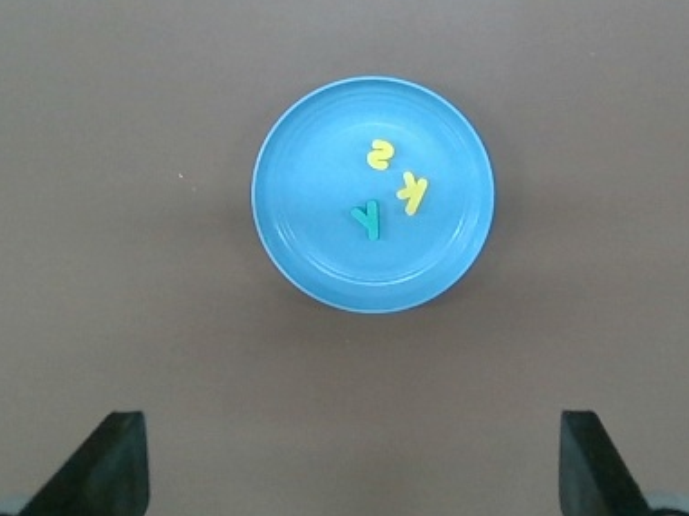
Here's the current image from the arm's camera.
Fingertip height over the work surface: 43.4cm.
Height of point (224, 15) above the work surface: 0.0cm.
